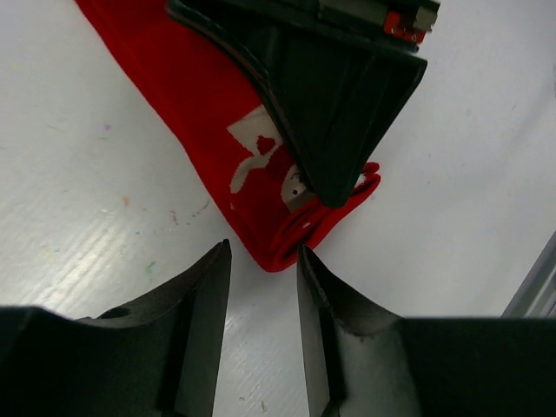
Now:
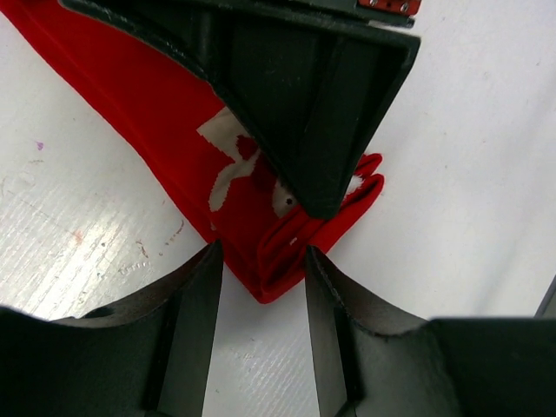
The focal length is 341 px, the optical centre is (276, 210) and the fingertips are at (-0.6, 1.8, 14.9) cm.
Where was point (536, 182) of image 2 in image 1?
[507, 204]
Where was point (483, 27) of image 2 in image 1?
[468, 73]
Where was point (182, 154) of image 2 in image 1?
[214, 145]
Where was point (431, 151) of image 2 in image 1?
[417, 168]
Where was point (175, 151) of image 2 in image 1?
[209, 143]
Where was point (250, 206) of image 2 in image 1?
[263, 194]
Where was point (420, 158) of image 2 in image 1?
[408, 173]
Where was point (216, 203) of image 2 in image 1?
[236, 187]
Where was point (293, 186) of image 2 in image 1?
[308, 178]
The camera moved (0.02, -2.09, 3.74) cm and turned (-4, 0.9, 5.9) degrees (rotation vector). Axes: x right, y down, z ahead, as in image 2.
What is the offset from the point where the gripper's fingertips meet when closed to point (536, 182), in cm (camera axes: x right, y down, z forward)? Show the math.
Same point in image 1: (507, 204)
Lens distortion: small
With the camera's turn undone = (507, 204) rotated by (4, -0.9, -5.9) degrees = (498, 157)
Shift in x = 498 - 536 = -38 px
Pixels from centre = 498 - 276 = 222 px
Depth = (focal length * move right - pixels from centre * move ahead) / shift = (341 * 0.02 - 222 * 3.74) / (-38) = (6.82 - 830.28) / (-38) = -823.46 / (-38) = 21.7 cm
Right of the camera ~ 16.8 cm
Down from the camera ~ -1.8 cm
From the fingertips = (right, down, depth) - fingertips = (16.8, -1.8, 21.7) - (-0.6, 1.8, 14.9) = (17.4, -3.6, 6.8) cm
Between the fingers? no
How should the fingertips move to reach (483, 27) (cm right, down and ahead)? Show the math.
Same point in image 1: (468, 73)
Lens distortion: small
With the camera's turn undone = (468, 73) rotated by (4, -0.9, -5.9) degrees = (451, 26)
Shift in x = 451 - 483 = -32 px
Pixels from centre = 451 - 276 = 175 px
Depth = (focal length * move right - pixels from centre * move ahead) / shift = (341 * 0.02 - 175 * 3.74) / (-32) = (6.82 - 654.5) / (-32) = -647.68 / (-32) = 20.2 cm
Right of the camera ~ 12.4 cm
Down from the camera ~ -11.0 cm
From the fingertips = (right, down, depth) - fingertips = (12.4, -11.0, 20.2) - (-0.6, 1.8, 14.9) = (13.0, -12.8, 5.3) cm
Between the fingers? no
